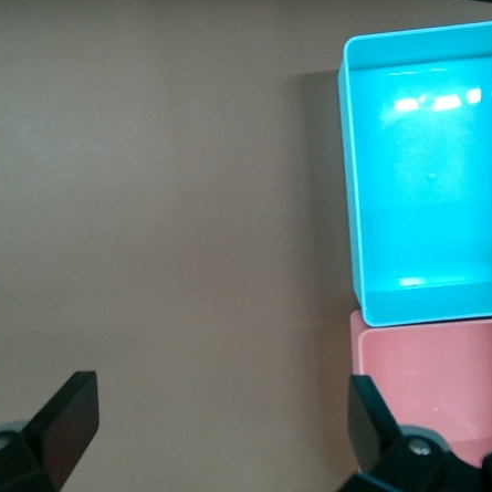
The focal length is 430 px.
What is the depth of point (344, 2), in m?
0.543
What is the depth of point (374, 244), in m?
0.577
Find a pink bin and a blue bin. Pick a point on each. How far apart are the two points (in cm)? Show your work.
Pink bin: pixel (479, 381), depth ≈ 59.1 cm
Blue bin: pixel (459, 113), depth ≈ 55.5 cm
Gap across the image ≈ 36.7 cm
Depth gap = 59.1 − 55.5 = 3.6 cm
Total distance = √(gap across the image² + depth gap²) = √(36.7² + 3.6²) = 36.9 cm
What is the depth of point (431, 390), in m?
0.595
